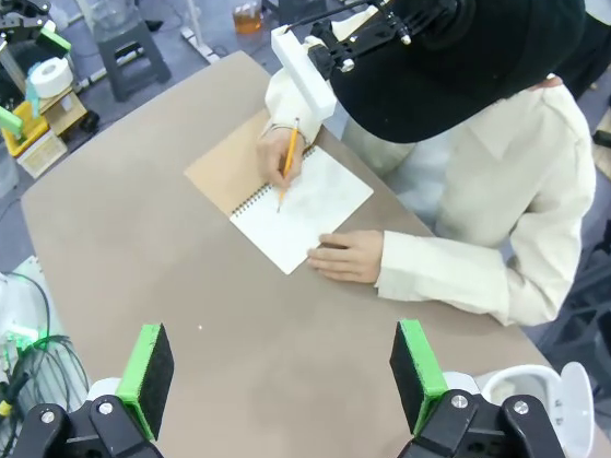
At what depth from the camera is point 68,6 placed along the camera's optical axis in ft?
8.164

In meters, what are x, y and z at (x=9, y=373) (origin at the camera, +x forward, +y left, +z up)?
(0.631, 0.627, -0.298)

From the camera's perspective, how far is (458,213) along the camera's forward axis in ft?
2.062

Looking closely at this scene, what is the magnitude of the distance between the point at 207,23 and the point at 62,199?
1.940 metres

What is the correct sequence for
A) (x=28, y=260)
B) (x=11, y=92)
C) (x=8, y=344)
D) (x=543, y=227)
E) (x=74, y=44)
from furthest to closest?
(x=74, y=44), (x=11, y=92), (x=28, y=260), (x=8, y=344), (x=543, y=227)

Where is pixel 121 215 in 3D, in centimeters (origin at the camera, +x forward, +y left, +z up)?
(67.0, 33.3, 2.5)

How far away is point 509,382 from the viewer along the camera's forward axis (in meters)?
0.490

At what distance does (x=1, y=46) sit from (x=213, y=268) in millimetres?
452

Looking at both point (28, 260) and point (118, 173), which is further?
point (28, 260)

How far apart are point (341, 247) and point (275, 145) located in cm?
18.9

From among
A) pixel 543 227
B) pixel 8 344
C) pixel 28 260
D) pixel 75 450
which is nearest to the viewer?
pixel 75 450

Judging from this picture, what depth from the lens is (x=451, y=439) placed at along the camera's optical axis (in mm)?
76

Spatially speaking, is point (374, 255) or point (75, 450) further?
point (374, 255)

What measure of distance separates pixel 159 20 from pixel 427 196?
2351mm

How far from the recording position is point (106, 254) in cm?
63.9

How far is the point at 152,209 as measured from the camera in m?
0.672

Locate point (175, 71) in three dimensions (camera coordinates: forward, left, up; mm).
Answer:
(2040, 733, 885)

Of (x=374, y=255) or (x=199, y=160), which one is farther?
(x=199, y=160)

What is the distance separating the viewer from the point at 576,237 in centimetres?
48.9

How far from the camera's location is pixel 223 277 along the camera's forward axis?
2.023 ft

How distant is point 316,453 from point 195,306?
287 mm

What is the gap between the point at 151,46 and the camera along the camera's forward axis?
6.000 feet

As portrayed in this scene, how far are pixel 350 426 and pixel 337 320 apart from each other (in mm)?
159
